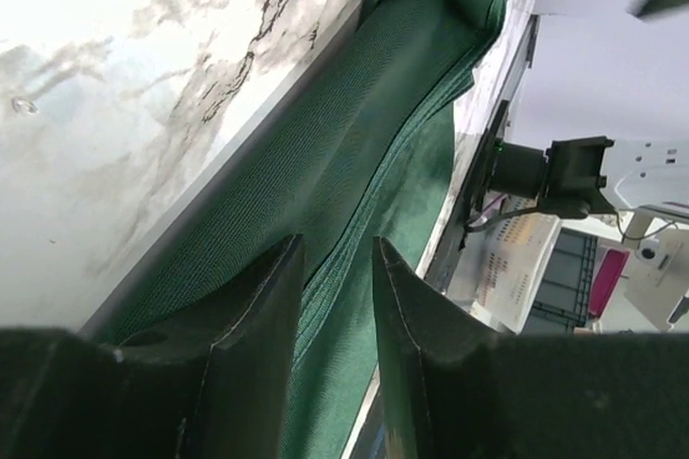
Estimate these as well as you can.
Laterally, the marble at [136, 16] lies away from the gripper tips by 1.2 inches left.
